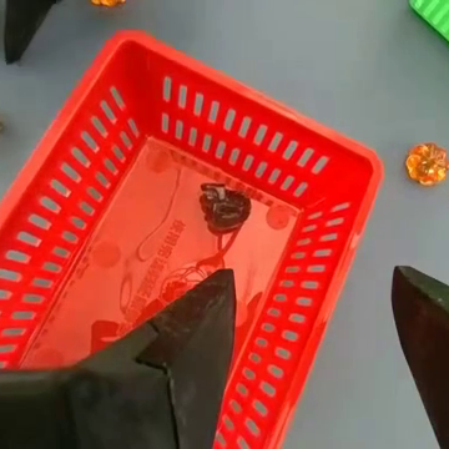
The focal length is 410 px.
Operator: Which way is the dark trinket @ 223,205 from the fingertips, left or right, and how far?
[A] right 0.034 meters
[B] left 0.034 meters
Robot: [B] left 0.034 meters
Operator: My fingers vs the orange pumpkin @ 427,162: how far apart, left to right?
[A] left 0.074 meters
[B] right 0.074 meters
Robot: [B] right 0.074 meters
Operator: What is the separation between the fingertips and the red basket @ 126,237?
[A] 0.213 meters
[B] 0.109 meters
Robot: [B] 0.109 meters
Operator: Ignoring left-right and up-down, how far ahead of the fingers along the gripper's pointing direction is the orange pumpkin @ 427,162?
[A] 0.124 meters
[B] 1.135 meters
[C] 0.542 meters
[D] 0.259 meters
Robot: [A] 0.124 meters
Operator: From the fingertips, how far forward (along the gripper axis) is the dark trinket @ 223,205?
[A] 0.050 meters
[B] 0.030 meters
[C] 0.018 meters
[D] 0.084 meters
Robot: [D] 0.084 meters
